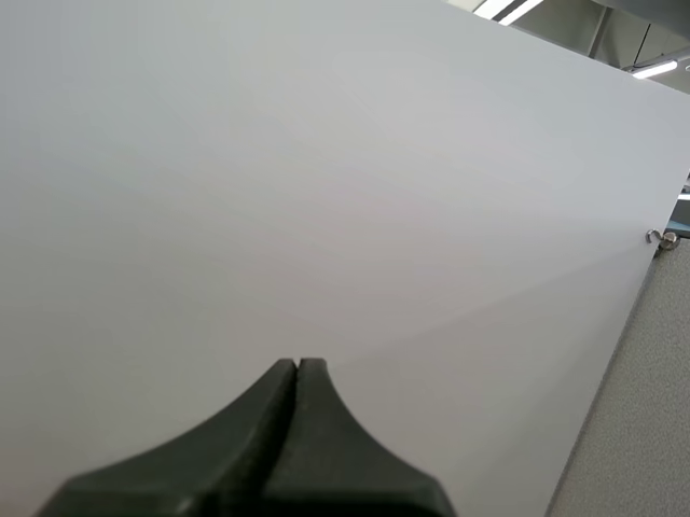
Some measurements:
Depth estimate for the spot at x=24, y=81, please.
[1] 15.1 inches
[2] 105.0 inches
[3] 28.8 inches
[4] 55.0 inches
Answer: 1
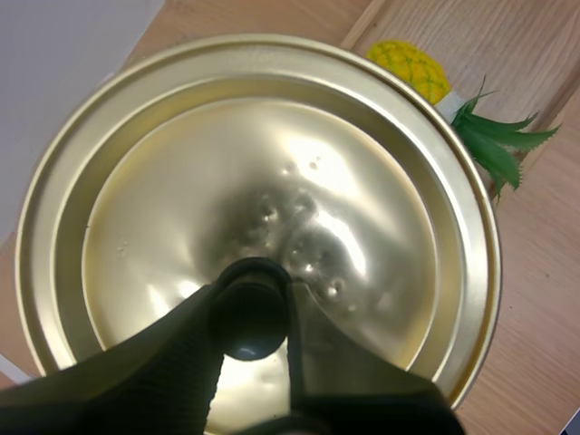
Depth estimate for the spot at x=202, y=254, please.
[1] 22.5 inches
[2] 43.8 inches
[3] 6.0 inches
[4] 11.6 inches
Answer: 3
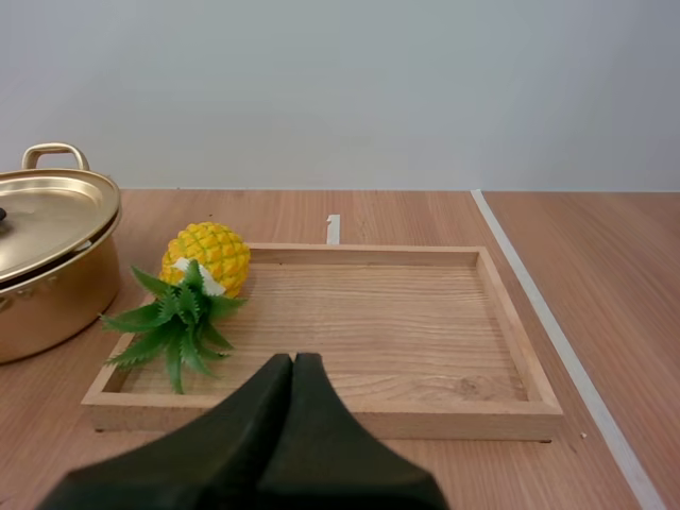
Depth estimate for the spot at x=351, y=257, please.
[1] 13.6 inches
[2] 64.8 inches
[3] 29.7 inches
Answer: 1
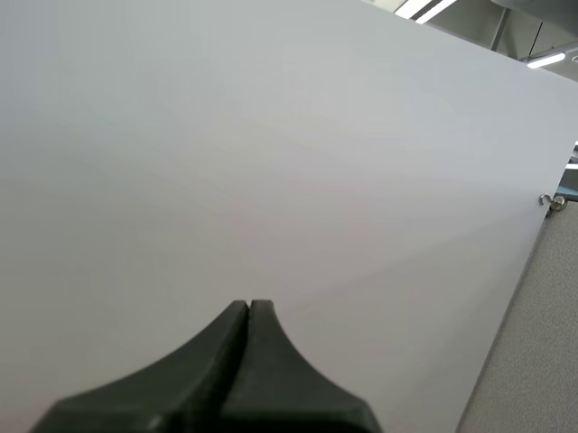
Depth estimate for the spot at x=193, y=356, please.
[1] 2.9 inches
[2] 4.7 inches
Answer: 1
